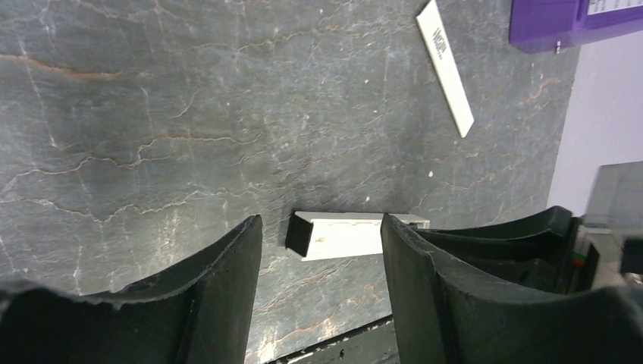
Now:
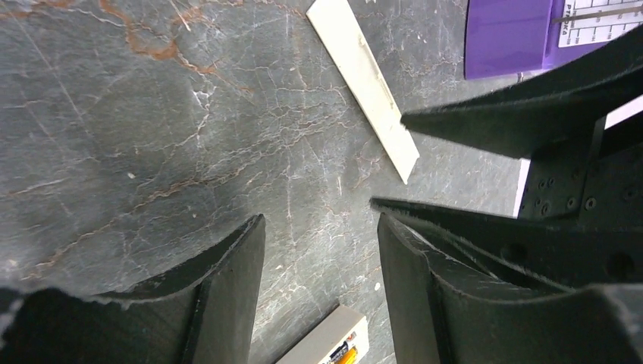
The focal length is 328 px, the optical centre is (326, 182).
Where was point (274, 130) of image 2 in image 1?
[384, 18]
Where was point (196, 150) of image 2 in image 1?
[348, 11]
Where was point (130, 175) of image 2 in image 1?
[321, 9]
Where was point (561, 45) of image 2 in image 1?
[589, 13]
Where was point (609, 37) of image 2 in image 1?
[629, 5]
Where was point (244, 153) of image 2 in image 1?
[369, 25]
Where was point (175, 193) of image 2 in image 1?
[336, 30]
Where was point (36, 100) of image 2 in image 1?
out of view
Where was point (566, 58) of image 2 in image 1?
[594, 24]
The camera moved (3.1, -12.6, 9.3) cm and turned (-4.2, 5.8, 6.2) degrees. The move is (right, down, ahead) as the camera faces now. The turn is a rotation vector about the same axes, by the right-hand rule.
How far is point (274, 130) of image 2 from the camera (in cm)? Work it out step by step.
In image 1: (384, 18)
Lens distortion: small
With the camera's turn undone = (384, 18) rotated by (4.2, -5.8, -6.2) degrees = (332, -15)
Disparity in y = -15 - 130 = -145 px
Pixels from centre = -15 - 182 = -197 px
Depth = (focal length * move down - pixels from centre * move ahead) / disparity = (328 * (-12.6) - (-197) * 9.3) / (-145) = (-4132.8 - (-1832.1)) / (-145) = -2300.7 / (-145) = 15.9 cm
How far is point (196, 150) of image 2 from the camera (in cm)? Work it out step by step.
In image 1: (348, 11)
Lens distortion: small
With the camera's turn undone = (348, 11) rotated by (4.2, -5.8, -6.2) degrees = (294, -21)
Disparity in y = -21 - 150 = -171 px
Pixels from centre = -21 - 182 = -203 px
Depth = (focal length * move down - pixels from centre * move ahead) / disparity = (328 * (-12.6) - (-203) * 9.3) / (-171) = (-4132.8 - (-1887.9)) / (-171) = -2244.9 / (-171) = 13.1 cm
